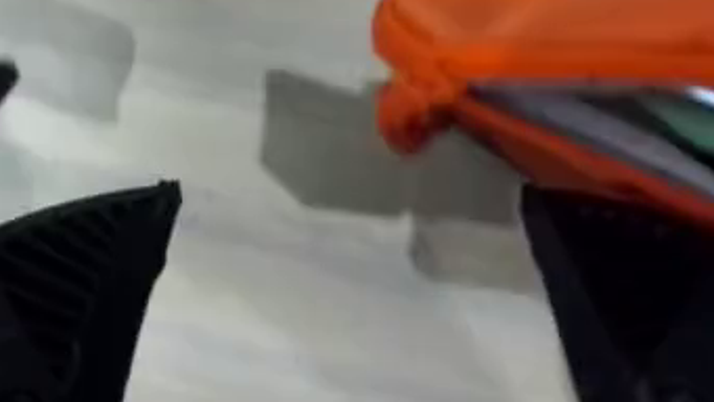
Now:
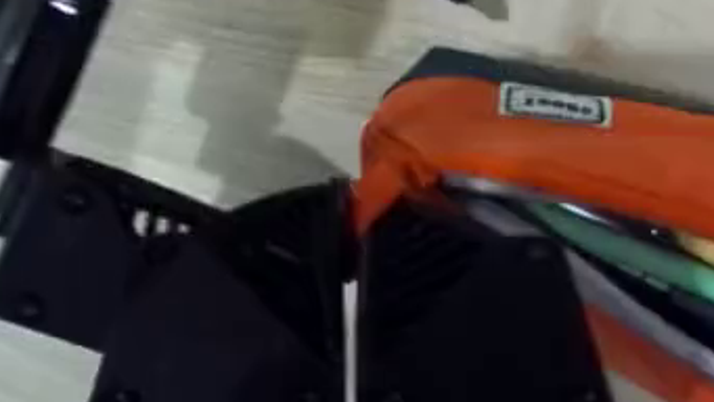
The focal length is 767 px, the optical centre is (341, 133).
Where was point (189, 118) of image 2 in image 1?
[184, 11]
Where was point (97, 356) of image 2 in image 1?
hidden
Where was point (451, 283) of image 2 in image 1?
on the gripper
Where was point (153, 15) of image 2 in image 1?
out of view
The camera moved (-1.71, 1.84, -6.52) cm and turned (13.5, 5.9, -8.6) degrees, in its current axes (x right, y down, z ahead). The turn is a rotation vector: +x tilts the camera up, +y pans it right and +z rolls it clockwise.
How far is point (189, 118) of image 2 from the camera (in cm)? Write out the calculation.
Same point in image 1: (184, 11)
Lens distortion: small
Without the rotation = (184, 11) rotated by (-13.5, -5.9, 8.6) degrees = (109, 163)
Parallax in x = 109 - 189 = -80 px
Pixels from centre = 109 - 341 = -232 px
Depth = (focal length * move right - pixels from centre * move ahead) / parallax = (767 * (-1.71) - (-232) * (-6.52)) / (-80) = (-1311.57 - 1512.64) / (-80) = -2824.21 / (-80) = 35.3 cm
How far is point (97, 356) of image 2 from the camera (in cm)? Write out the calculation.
Same point in image 1: hidden, so can't triangulate
Depth by eye ~ 37.0 cm
